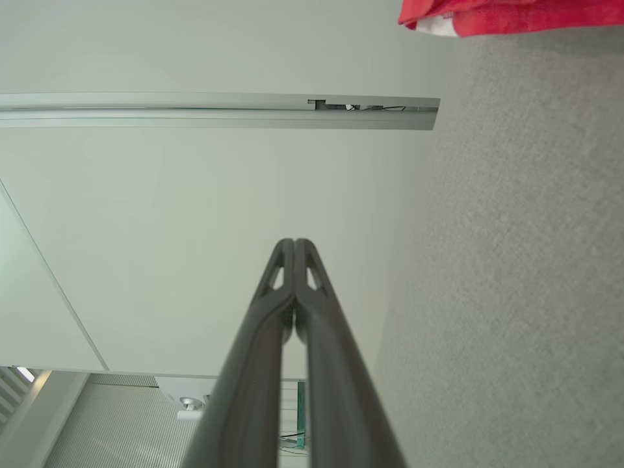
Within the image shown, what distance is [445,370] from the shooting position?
297mm

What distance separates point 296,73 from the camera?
58.9 cm

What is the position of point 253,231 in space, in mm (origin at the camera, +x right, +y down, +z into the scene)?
(-151, -8, 807)

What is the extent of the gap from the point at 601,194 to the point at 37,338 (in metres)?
1.447

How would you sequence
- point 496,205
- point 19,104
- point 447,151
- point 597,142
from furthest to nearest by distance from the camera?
point 19,104, point 447,151, point 496,205, point 597,142

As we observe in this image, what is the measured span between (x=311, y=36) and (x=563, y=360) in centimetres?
58.3

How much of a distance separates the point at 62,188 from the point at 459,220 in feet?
2.795

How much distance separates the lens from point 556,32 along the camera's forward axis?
0.560 ft

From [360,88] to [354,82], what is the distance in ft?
0.052

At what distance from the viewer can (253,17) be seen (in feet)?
1.745

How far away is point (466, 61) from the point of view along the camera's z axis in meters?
0.276

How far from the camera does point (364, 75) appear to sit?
23.43 inches

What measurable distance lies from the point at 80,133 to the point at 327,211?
0.566 m

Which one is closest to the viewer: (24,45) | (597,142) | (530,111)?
(597,142)

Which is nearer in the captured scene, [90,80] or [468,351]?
[468,351]

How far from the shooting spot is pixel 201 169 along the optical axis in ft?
2.298

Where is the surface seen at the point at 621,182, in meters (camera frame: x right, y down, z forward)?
(0.132, -0.022, 0.136)

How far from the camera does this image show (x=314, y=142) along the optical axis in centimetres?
66.8

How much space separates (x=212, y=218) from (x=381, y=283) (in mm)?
503

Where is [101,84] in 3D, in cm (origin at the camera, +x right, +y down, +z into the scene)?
(-41.1, -29.2, 58.9)

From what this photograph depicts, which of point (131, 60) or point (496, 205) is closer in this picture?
point (496, 205)

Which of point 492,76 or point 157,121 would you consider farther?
point 157,121

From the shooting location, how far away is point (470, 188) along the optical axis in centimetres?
26.0
